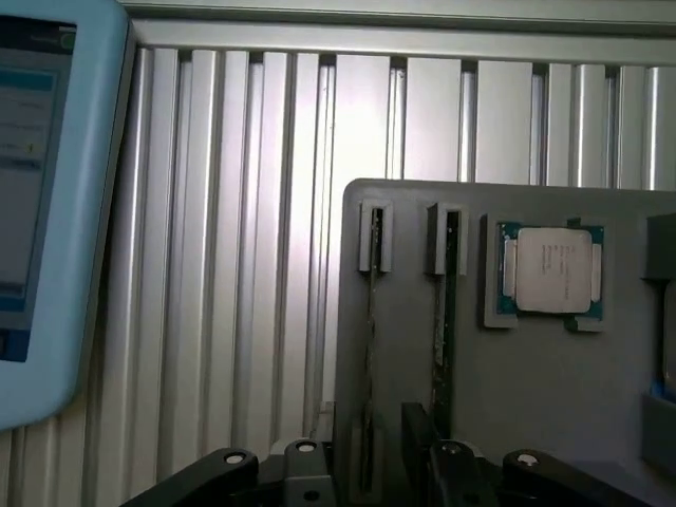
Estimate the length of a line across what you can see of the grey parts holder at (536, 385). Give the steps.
Actual size ≈ 17.0 cm
Edges: (337, 342), (657, 342)
Apparent size = 657 - 337 = 320 px
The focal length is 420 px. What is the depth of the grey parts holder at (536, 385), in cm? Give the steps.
Distance = focal length * actual size / apparent size = 420 * 17.0 / 320 = 22.3 cm
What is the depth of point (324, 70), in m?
0.24
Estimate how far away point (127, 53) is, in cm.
21.0
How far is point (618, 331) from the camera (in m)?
0.22
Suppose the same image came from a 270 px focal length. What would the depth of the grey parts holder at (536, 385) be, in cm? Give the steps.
Distance = focal length * actual size / apparent size = 270 * 17.0 / 320 = 14.3 cm
